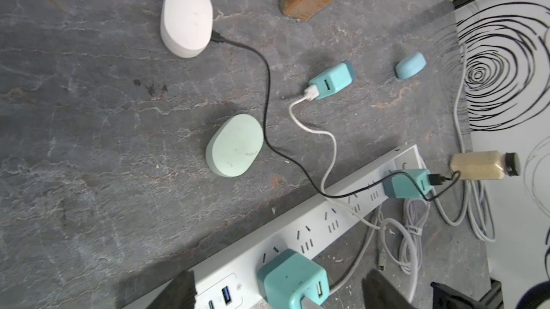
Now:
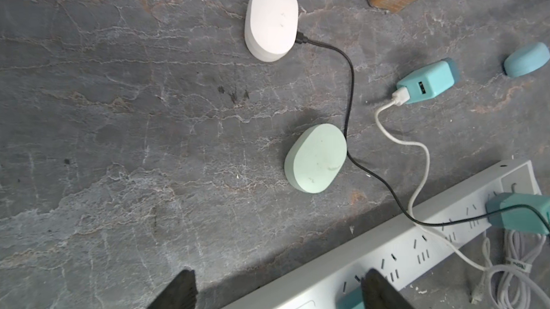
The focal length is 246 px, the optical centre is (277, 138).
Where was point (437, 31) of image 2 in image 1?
[342, 40]
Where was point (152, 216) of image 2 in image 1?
[60, 210]
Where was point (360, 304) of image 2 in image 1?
[275, 268]
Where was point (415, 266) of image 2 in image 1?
[326, 234]
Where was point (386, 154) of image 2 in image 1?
[302, 143]
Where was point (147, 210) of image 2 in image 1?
[54, 203]
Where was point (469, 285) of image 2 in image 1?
[377, 251]
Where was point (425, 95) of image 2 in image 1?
[329, 91]
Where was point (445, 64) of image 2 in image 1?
[343, 65]
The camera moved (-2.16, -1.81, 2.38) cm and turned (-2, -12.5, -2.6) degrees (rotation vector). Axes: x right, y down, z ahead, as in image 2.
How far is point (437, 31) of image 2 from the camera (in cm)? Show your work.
Match in image 1: (342, 40)
Lens distortion: small, but non-square pixels can throw off triangulation
Depth by eye ≈ 31.2 cm
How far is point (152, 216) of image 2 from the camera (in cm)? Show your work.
Match in image 1: (60, 210)
Lens distortion: small
Without the rotation = (60, 210) rotated by (2, 12.5, 2.6) degrees = (140, 184)
Parallax in y = 184 − 216 = -32 px
Pixels from centre = 184 − 138 = 46 px
Depth = (focal length × move down − pixels from centre × move ahead) ÷ parallax = (246 × (-1.81) − 46 × 2.38) ÷ (-32) = (-445.26 − 109.48) ÷ (-32) = -554.74 ÷ (-32) = 17.3 cm
